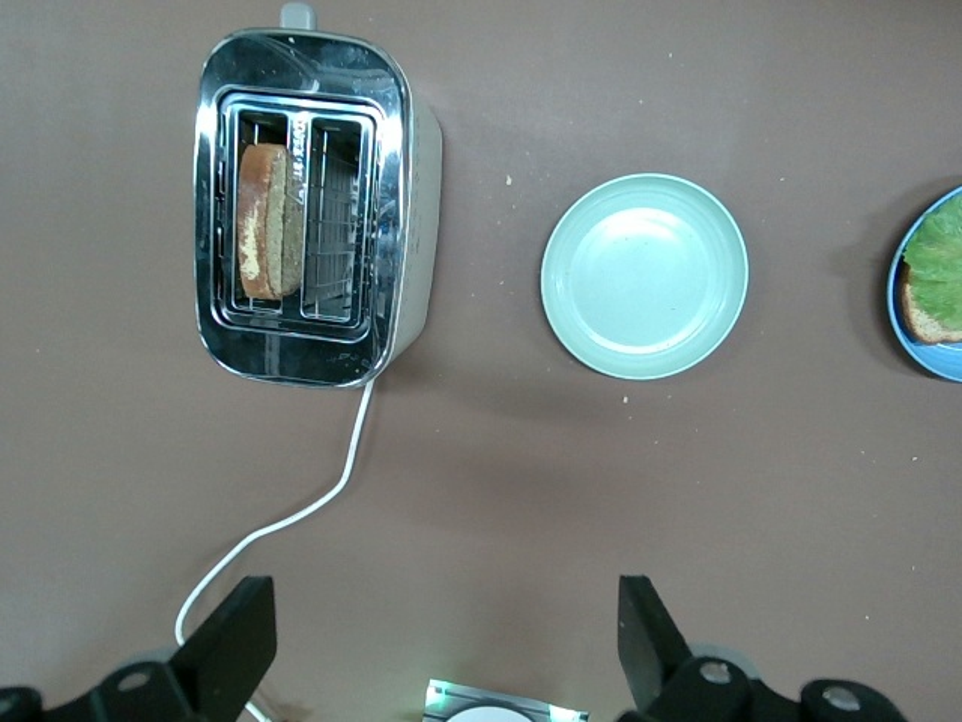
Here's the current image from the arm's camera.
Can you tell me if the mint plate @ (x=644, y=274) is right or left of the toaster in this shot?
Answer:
right
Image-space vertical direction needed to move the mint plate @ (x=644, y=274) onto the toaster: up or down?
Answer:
up
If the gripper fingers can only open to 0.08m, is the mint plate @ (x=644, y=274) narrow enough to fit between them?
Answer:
no
